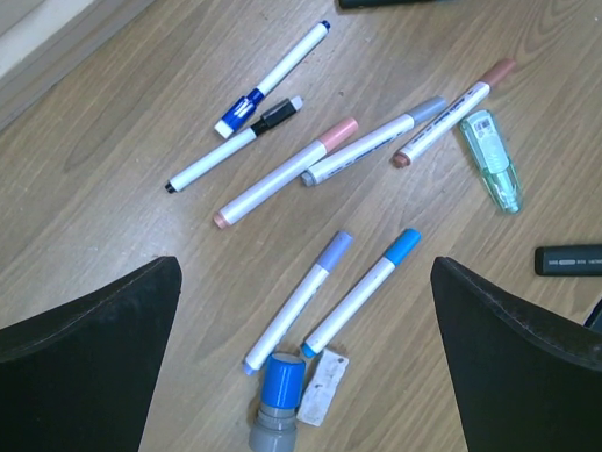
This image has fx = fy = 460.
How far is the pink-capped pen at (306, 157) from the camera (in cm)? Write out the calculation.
Physical size ≈ 12.2 cm
Endpoints: (217, 223), (355, 121)
Size in the image = sqrt((355 - 217)^2 + (223 - 121)^2) = 172 px
Depth = focal length * physical size / size in the image = 460 * 12.2 / 172 = 32.6 cm
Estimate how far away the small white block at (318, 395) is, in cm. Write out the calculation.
Physical size ≈ 5.5 cm
Endpoints: (307, 424), (336, 354)
Size in the image = sqrt((336 - 307)^2 + (424 - 354)^2) = 76 px
Depth = focal length * physical size / size in the image = 460 * 5.5 / 76 = 33.3 cm
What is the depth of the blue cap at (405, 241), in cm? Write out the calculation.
Physical size ≈ 2.9 cm
Endpoints: (390, 260), (415, 231)
Size in the image = sqrt((415 - 390)^2 + (260 - 231)^2) = 38 px
Depth = focal length * physical size / size in the image = 460 * 2.9 / 38 = 35.1 cm
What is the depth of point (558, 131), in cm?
37.5
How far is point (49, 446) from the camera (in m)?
0.08
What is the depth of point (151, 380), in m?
0.13
